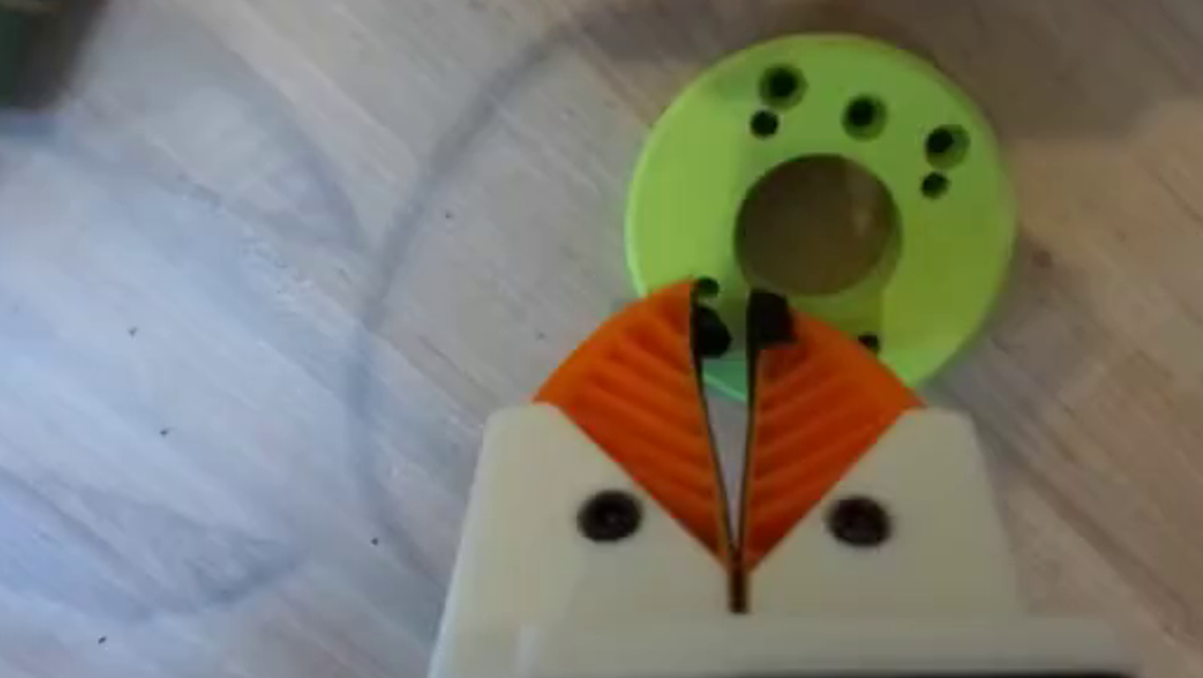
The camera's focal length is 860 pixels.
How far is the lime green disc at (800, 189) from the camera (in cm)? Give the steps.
Physical size ≈ 9.4 cm
Edges: (642, 151), (1014, 241)
Size in the image = √((1014 − 642)² + (241 − 151)²) = 383 px
Depth = focal length × physical size ÷ size in the image = 860 × 9.4 ÷ 383 = 21.1 cm
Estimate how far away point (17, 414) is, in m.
0.243
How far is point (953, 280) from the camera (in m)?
0.212
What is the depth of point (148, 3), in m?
0.212
